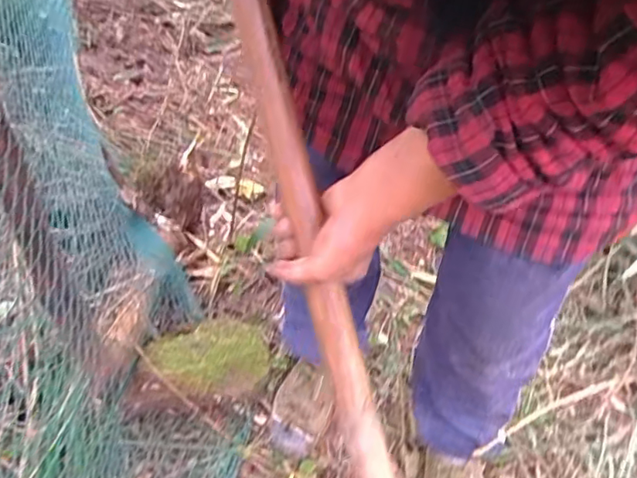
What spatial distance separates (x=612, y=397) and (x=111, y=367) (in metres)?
0.71

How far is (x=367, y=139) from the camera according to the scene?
51.2cm

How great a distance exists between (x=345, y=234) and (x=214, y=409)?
0.60 metres

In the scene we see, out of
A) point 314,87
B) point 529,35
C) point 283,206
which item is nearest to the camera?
point 529,35

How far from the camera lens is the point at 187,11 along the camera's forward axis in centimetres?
168.3

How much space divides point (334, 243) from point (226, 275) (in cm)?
65.1

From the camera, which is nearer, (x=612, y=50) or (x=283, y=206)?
(x=612, y=50)

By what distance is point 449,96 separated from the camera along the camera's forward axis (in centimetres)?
32.8

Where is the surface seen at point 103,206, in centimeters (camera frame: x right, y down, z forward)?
(-43.1, -6.6, 113.7)

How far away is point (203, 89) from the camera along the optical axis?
140.1 cm

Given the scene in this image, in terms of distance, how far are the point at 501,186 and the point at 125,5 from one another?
1581mm

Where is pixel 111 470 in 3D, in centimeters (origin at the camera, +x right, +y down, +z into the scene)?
(-30.5, 34.1, 83.7)

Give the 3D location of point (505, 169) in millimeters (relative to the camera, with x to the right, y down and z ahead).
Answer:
(105, -39, 317)

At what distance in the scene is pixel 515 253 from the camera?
0.48 metres

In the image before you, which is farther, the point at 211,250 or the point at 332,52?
the point at 211,250

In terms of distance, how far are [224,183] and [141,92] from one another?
1.354 ft

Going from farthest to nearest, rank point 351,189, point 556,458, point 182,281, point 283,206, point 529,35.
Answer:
1. point 182,281
2. point 556,458
3. point 283,206
4. point 351,189
5. point 529,35

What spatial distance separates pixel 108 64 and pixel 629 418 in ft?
4.37

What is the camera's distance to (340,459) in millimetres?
867

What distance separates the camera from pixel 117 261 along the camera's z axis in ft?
3.52

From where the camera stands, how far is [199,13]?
169.5 centimetres

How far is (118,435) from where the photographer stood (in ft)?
2.83

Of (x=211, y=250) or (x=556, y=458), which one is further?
(x=211, y=250)
